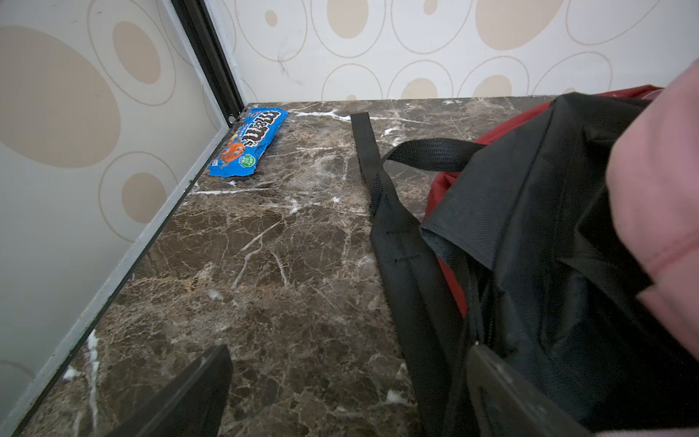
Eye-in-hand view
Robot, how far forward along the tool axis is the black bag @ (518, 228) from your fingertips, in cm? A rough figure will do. 6 cm
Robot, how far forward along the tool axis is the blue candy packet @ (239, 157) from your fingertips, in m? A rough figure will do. 0.22 m
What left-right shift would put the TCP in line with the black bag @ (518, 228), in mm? right: 98 mm
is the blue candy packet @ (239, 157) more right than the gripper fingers nope
